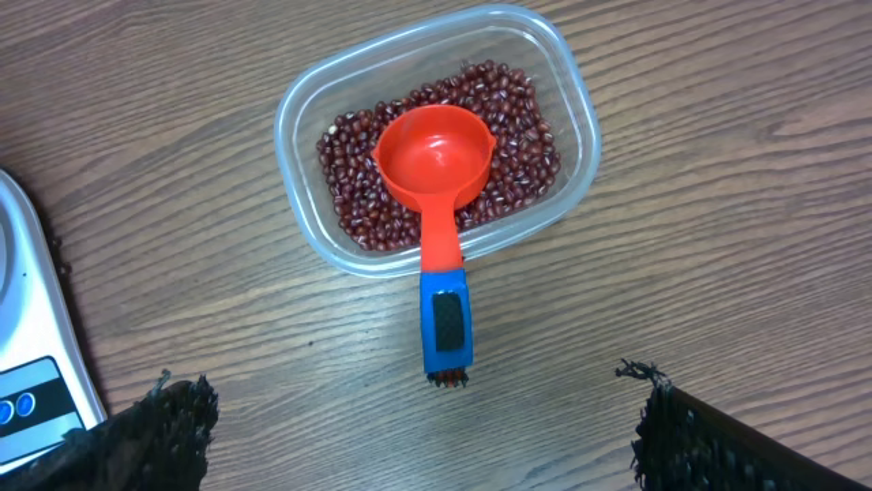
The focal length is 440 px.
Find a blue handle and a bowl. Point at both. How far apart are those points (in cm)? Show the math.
Blue handle: pixel (446, 314), depth ≈ 19.9 cm
Bowl: pixel (504, 33), depth ≈ 23.4 cm
Gap across the image ≈ 14.7 cm
Depth gap = 23.4 - 19.9 = 3.5 cm
Total distance = √(gap across the image² + depth gap²) = √(14.7² + 3.5²) = 15.1 cm
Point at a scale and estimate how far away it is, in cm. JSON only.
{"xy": [49, 401], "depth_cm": 27.6}
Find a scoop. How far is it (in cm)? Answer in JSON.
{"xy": [433, 149], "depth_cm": 26.7}
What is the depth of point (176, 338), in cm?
29.5
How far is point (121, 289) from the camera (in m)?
0.297
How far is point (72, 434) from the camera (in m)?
0.277
